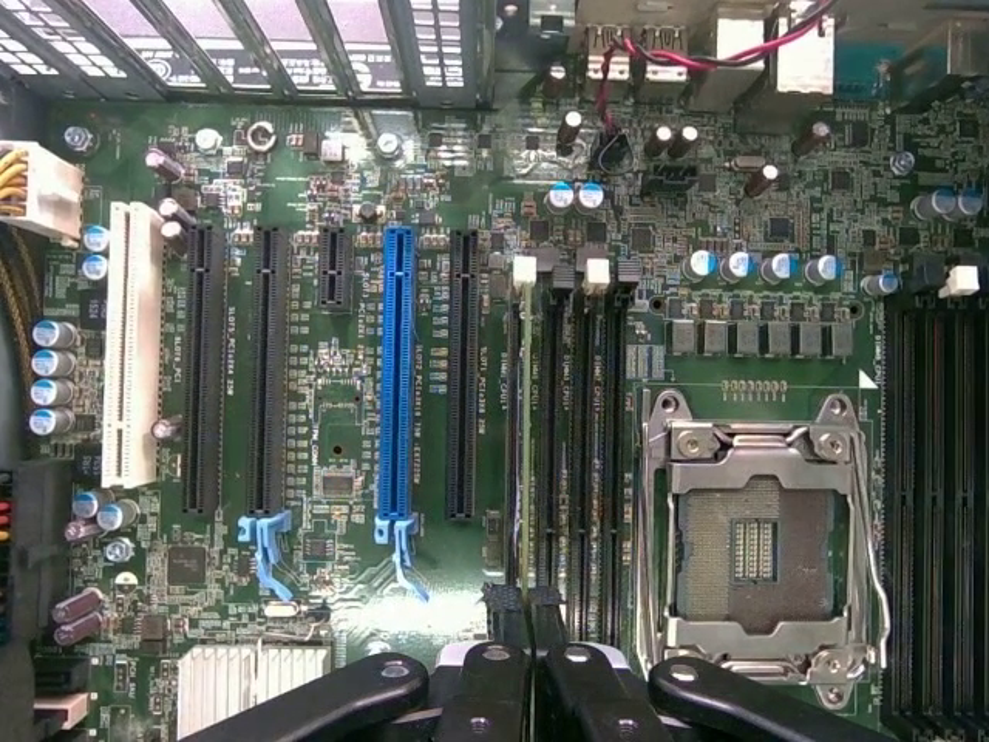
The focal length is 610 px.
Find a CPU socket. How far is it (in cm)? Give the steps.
Location: (756, 540)
Endpoints: (635, 546), (874, 552)
Size in the image = sqrt((874 - 635)**2 + (552 - 546)**2) = 239 px
Actual size ~ 7.9 cm
Depth = focal length * actual size / size in the image = 610 * 7.9 / 239 = 20.2 cm
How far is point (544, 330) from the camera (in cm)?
19.8
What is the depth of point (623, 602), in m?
0.197
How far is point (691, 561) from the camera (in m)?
0.197
